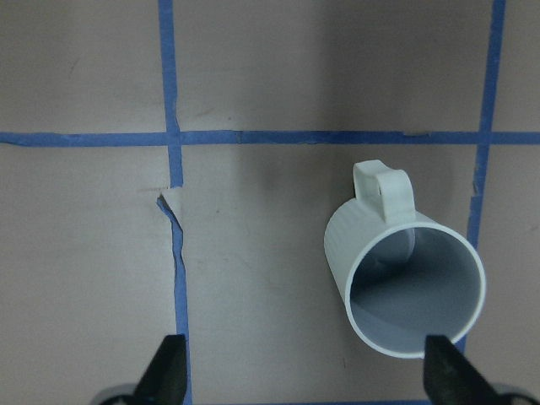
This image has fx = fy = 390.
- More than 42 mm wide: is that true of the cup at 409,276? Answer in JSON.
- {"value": true}
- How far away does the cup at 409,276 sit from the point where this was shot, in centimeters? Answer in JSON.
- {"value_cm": 30.5}
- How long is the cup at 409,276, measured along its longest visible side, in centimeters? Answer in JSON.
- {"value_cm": 11.8}
